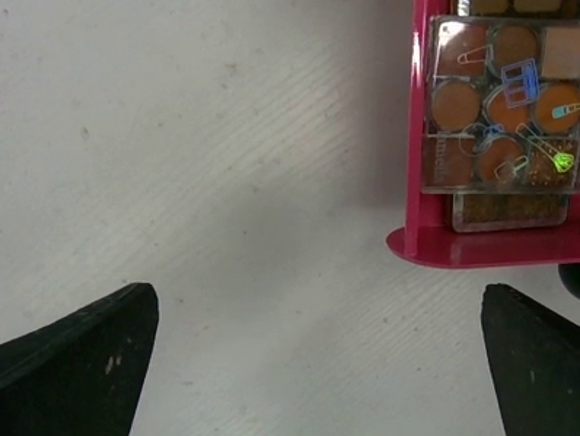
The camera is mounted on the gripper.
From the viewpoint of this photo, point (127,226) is 10.9 inches away.
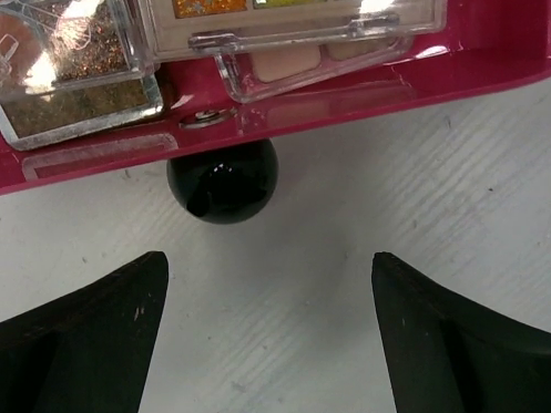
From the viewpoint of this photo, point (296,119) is 3.9 inches away.
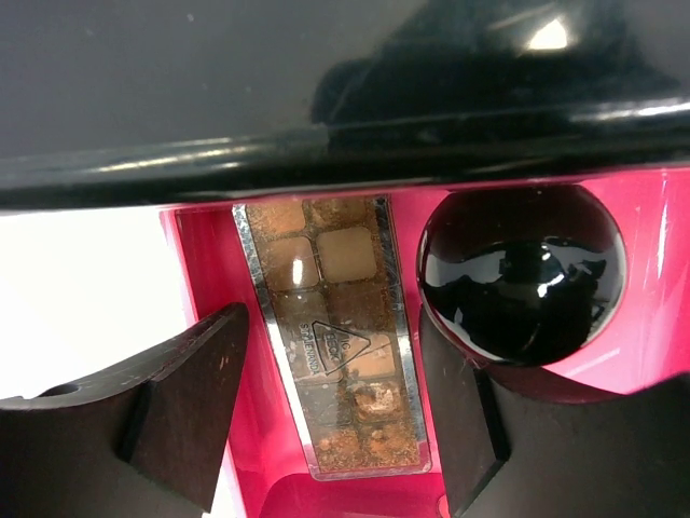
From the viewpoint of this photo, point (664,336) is 5.8 inches away.
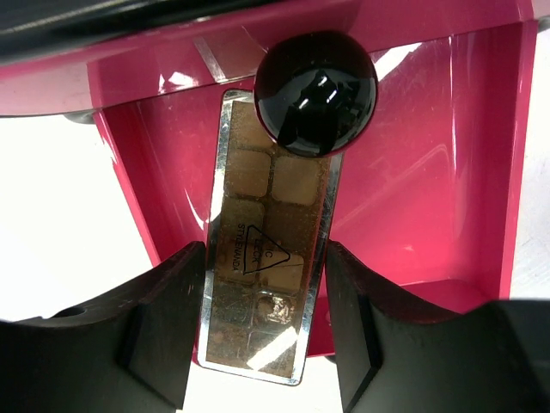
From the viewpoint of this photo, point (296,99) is 3.0 inches away.
